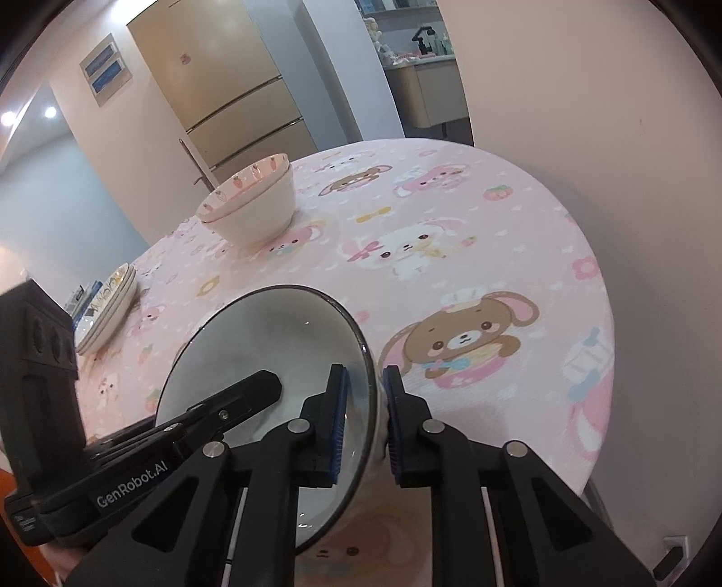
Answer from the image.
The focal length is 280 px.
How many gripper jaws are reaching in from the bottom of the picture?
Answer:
There are two black gripper jaws.
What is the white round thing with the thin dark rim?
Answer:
It looks like a white bowl tipped on its side.
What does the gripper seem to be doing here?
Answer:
It seems to be picking up or setting down a piece of dishware at a table.
Give me the depth of the beige refrigerator at [234, 90]. Measure in inches. Reply in plain English.
Answer:
About 36 inches.
